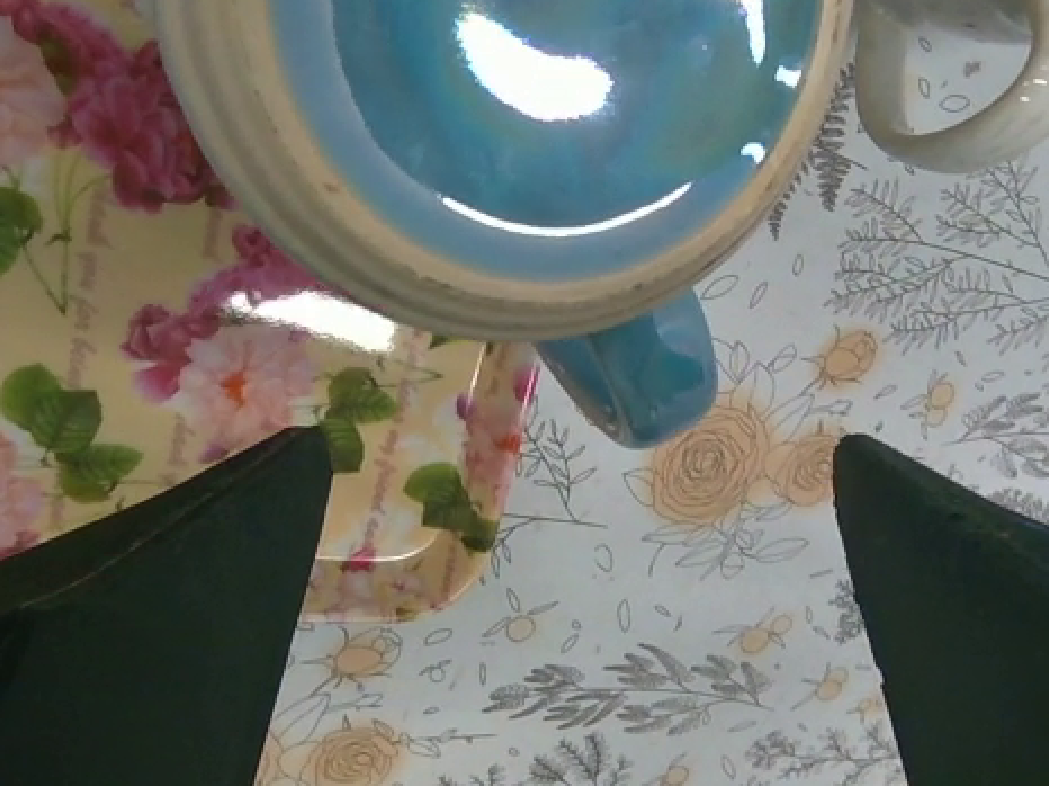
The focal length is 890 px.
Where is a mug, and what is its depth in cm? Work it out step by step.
Location: (505, 52)
Opposite edges: (190, 122), (820, 122)
Apparent size = 820 − 190 = 630 px
Real size ≈ 7.4 cm
Depth = focal length × real size / apparent size = 890 × 7.4 / 630 = 10.5 cm
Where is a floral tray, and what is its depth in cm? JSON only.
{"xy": [95, 329], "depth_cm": 19.6}
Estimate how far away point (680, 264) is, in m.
0.11
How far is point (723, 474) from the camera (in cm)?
27.9
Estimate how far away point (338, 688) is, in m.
0.26
